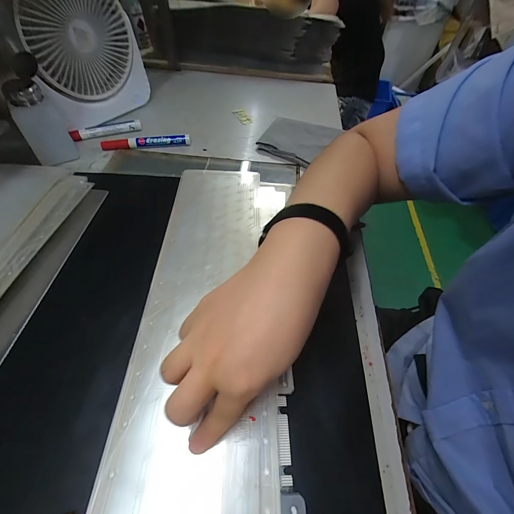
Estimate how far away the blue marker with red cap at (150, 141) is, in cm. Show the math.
Opposite edges: (100, 145), (190, 140)
Real size ≈ 14.7 cm
Size in the image = √((190 - 100)² + (145 - 140)²) = 90 px
Focal length ≈ 270 px
Depth = focal length · real size / size in the image = 270 · 14.7 / 90 = 44.1 cm
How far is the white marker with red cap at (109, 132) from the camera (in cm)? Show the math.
Opposite edges: (70, 136), (141, 124)
Real size ≈ 12.1 cm
Size in the image = √((141 - 70)² + (136 - 124)²) = 72 px
Depth = focal length · real size / size in the image = 270 · 12.1 / 72 = 45.4 cm
